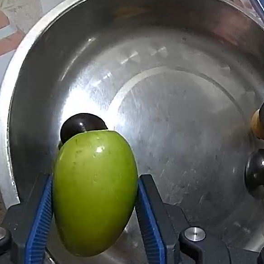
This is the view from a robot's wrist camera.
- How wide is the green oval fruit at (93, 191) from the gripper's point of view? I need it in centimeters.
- 3.3 cm
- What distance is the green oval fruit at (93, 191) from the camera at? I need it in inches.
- 3.8 in
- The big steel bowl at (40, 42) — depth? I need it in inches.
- 6.1 in
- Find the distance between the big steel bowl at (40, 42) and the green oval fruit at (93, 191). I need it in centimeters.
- 9.4 cm
